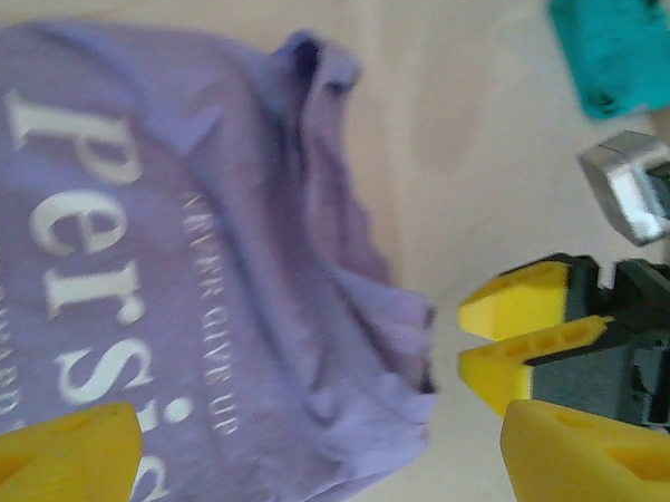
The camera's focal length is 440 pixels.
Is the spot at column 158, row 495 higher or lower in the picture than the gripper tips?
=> Lower
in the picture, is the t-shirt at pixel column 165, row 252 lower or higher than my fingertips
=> Higher
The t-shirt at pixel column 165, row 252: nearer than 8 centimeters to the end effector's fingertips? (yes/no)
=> No
